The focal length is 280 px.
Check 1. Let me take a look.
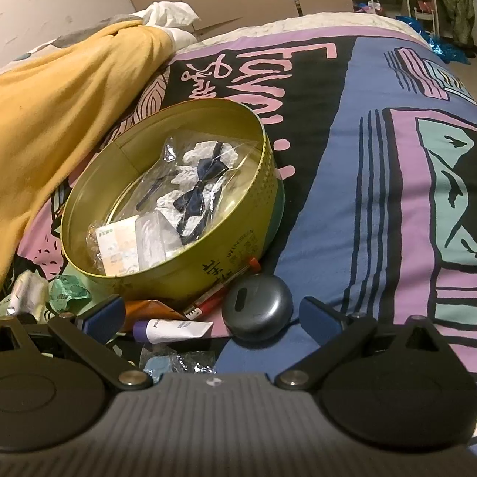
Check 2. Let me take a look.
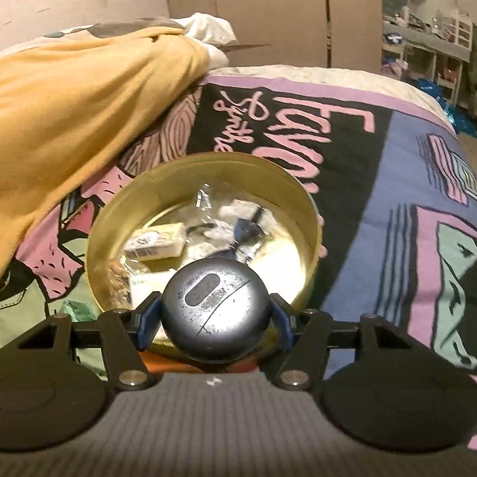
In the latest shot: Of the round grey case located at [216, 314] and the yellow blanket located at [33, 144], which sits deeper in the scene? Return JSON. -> {"value": "yellow blanket"}
